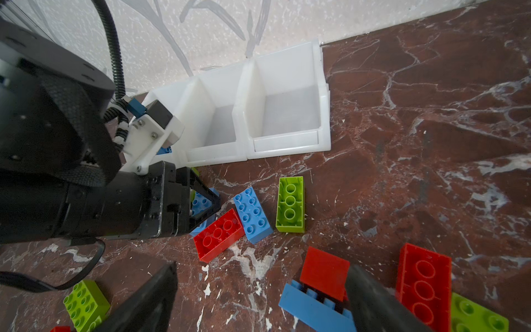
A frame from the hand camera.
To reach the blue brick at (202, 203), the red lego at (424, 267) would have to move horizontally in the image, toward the left.
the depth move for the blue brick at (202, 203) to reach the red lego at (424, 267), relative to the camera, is closer
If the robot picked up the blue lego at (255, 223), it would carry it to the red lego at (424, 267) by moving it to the right in the frame.
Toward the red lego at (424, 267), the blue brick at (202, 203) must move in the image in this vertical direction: down.
